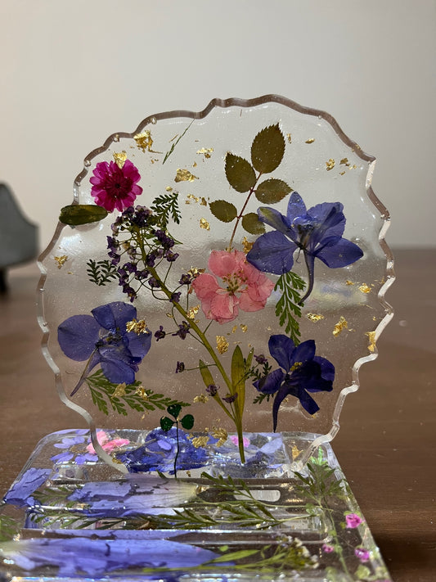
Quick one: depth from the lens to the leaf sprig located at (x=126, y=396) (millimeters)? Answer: 284 mm, roughly.
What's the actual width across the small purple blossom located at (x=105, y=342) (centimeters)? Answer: My estimate is 3 cm.
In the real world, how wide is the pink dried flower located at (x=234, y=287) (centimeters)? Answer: Roughly 2 cm.
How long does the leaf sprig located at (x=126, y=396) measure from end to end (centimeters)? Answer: I make the leaf sprig located at (x=126, y=396) about 3 cm.
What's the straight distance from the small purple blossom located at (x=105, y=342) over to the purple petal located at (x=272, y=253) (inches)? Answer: Looks like 2 in.
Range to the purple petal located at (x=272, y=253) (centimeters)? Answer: 27 cm.
